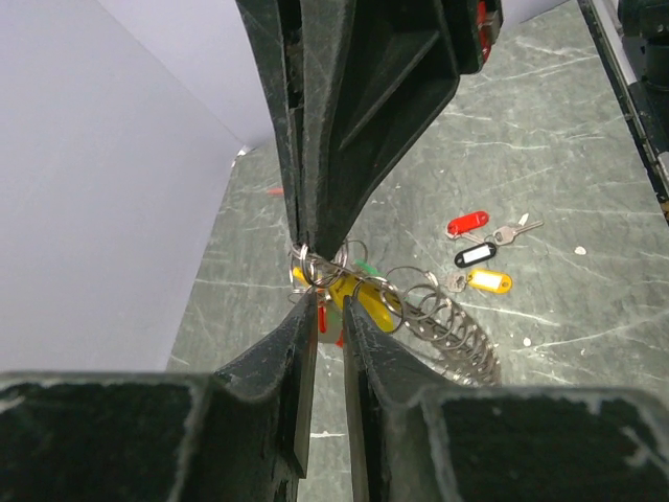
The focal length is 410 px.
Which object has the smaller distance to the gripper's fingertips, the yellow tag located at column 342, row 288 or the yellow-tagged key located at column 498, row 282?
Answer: The yellow tag.
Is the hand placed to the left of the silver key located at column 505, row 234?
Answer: Yes.
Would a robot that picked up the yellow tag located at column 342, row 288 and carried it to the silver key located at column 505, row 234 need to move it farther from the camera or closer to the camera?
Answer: Farther.
